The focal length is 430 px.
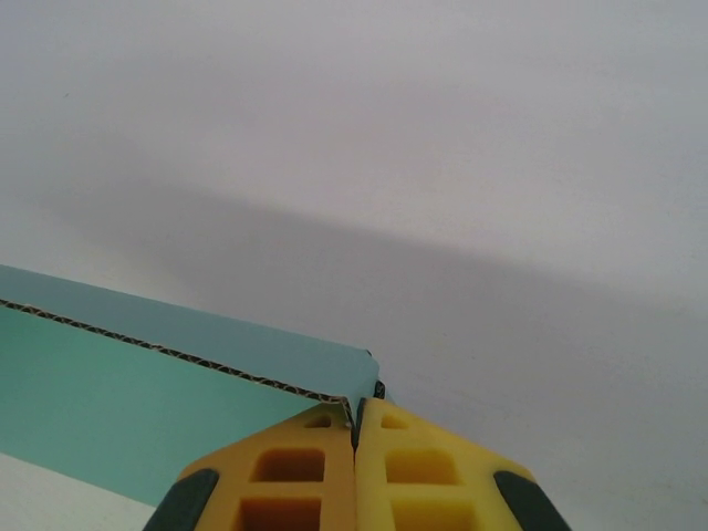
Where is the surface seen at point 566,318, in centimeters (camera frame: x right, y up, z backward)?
(9.9, -2.5, -20.2)

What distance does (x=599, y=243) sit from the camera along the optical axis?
8.39 inches

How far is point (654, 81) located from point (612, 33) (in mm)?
46

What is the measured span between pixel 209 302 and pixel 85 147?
0.657ft

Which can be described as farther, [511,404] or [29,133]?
[29,133]

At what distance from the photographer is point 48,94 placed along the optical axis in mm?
395

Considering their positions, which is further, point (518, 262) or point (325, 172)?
point (325, 172)

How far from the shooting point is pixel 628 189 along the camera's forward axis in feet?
0.724

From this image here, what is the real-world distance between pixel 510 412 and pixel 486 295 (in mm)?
56

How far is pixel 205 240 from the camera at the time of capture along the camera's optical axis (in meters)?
0.276

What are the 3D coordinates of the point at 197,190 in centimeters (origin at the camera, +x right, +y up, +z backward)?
(-10.9, 5.1, -29.7)

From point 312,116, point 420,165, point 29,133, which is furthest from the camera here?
point 29,133

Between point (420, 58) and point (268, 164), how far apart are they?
0.128 metres

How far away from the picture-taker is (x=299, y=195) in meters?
0.273

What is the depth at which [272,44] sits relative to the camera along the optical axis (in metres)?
0.343

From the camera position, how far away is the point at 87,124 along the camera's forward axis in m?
0.361

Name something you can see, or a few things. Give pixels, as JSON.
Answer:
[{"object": "card", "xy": [132, 409]}]

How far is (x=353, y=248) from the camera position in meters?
0.247
